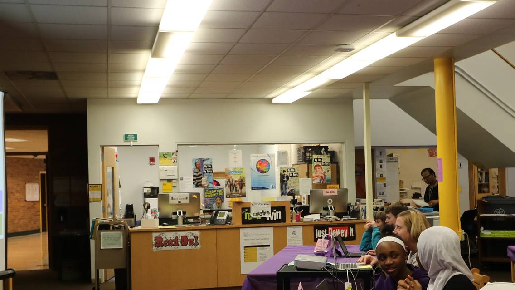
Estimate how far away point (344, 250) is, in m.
5.36
